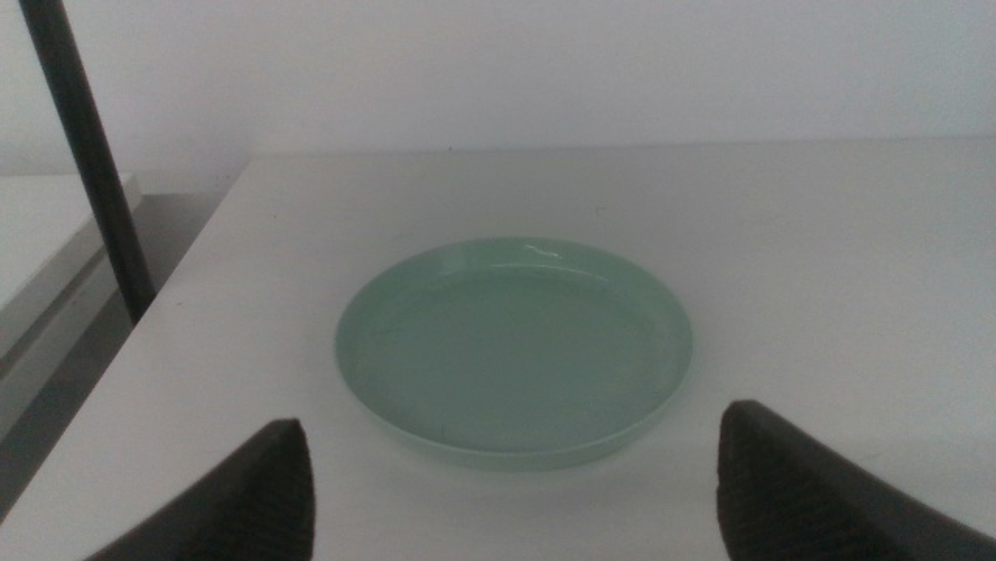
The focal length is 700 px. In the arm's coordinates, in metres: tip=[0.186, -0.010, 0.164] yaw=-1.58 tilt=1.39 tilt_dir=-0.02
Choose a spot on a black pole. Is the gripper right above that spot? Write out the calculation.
Black pole: pixel (86, 156)
Where the gripper would land: below the picture
Error right in the picture ≈ -0.227 m
Error up in the picture ≈ 0.285 m
Picture right, in the arm's axes = (cos(yaw), sin(yaw)) = (cos(-1.58), sin(-1.58)) = (-0.009, -1.000)
Picture up, in the arm's axes = (-sin(yaw), cos(yaw)) = (1.000, -0.009)
Move = error right × picture right + error up × picture up = -0.227 × (-0.009, -1.000) + 0.285 × (1.000, -0.009) = (0.287, 0.224) m
New position = tip + move = (0.186, -0.010) + (0.287, 0.224) = (0.473, 0.214) m
Length of the move = √(0.287² + 0.224²) = 0.364 m
Lined up (within 0.02 m)? 0.364 ≥ 0.02, so no
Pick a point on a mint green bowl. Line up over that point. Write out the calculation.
Mint green bowl: pixel (514, 343)
Where the gripper would land: below the picture
Error right in the picture ≈ 0.010 m
Error up in the picture ≈ 0.228 m
Picture right, in the arm's axes = (cos(yaw), sin(yaw)) = (cos(-1.58), sin(-1.58)) = (-0.009, -1.000)
Picture up, in the arm's axes = (-sin(yaw), cos(yaw)) = (1.000, -0.009)
Move = error right × picture right + error up × picture up = 0.010 × (-0.009, -1.000) + 0.228 × (1.000, -0.009) = (0.228, -0.012) m
New position = tip + move = (0.186, -0.010) + (0.228, -0.012) = (0.414, -0.022) m
Length of the move = √(0.228² + (-0.012)²) = 0.228 m
Lined up before moving (within 0.02 m)? 0.228 ≥ 0.02, so no
